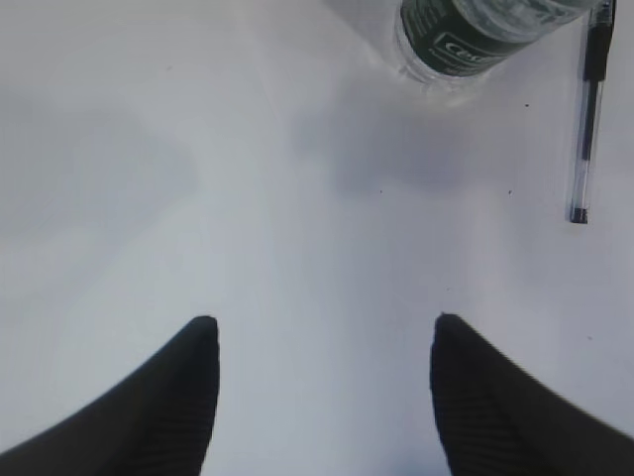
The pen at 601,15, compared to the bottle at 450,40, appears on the right side in the image.
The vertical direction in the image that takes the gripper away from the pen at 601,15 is down.
